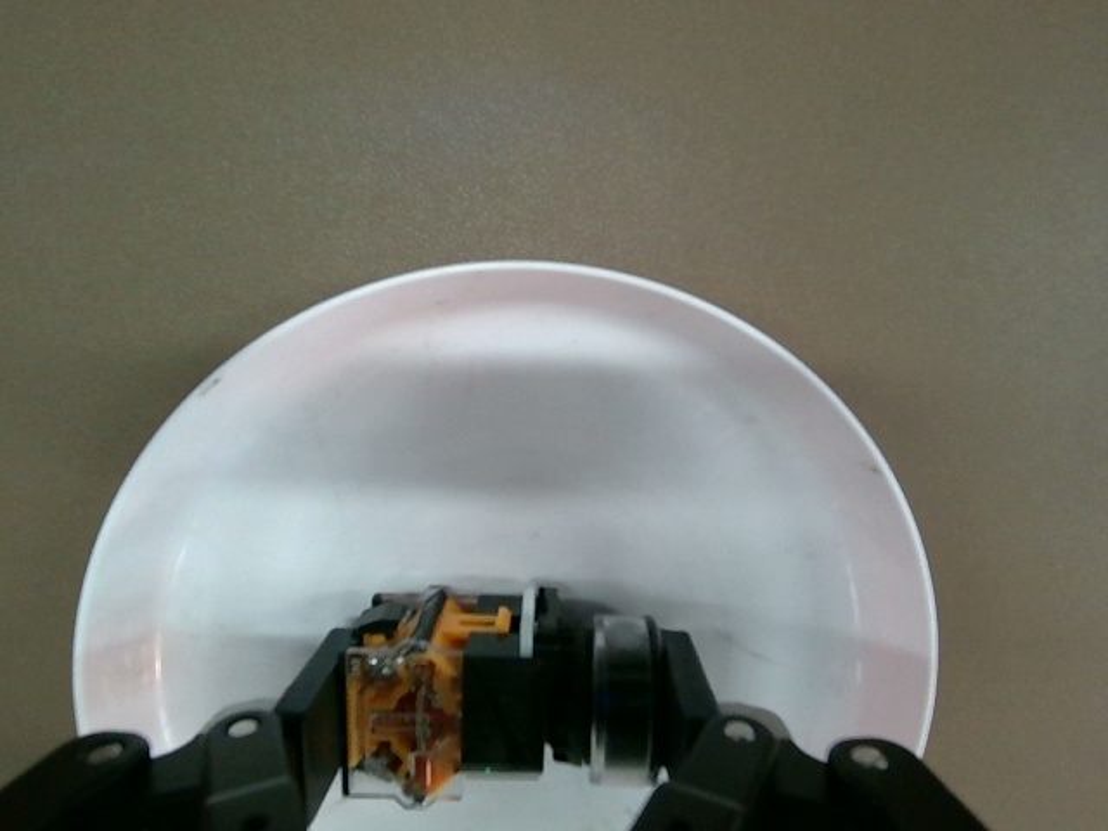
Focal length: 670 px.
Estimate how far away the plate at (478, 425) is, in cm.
13.6
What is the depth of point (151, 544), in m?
0.14
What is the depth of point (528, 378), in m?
0.15
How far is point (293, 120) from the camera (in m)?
0.14
